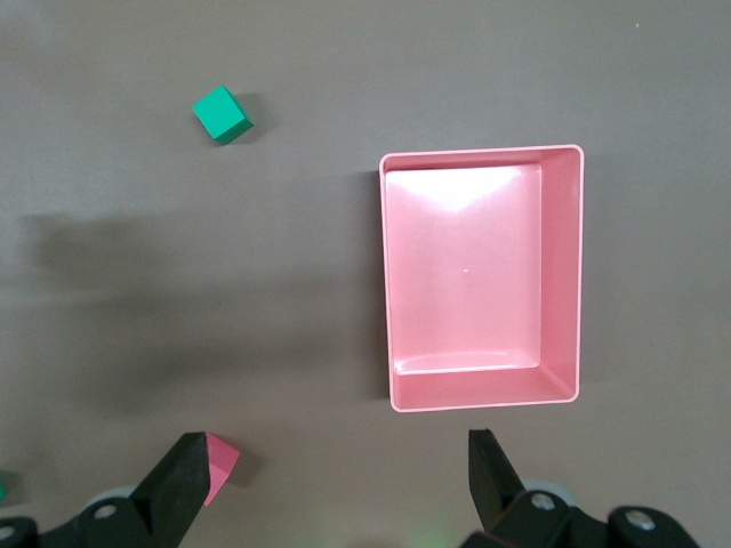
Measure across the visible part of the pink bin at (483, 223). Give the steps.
Real span ≈ 25.3 cm
Opposite edges: (386, 283), (580, 274)
Span in the image = √((580 − 386)² + (283 − 274)²) = 194 px
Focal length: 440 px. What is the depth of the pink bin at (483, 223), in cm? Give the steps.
Depth = focal length × real span ÷ span in the image = 440 × 25.3 ÷ 194 = 57.4 cm
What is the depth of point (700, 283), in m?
0.638
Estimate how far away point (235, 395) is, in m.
0.662
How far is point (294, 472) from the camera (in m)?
0.683
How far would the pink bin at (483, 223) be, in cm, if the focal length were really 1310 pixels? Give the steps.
Depth = focal length × real span ÷ span in the image = 1310 × 25.3 ÷ 194 = 170.8 cm
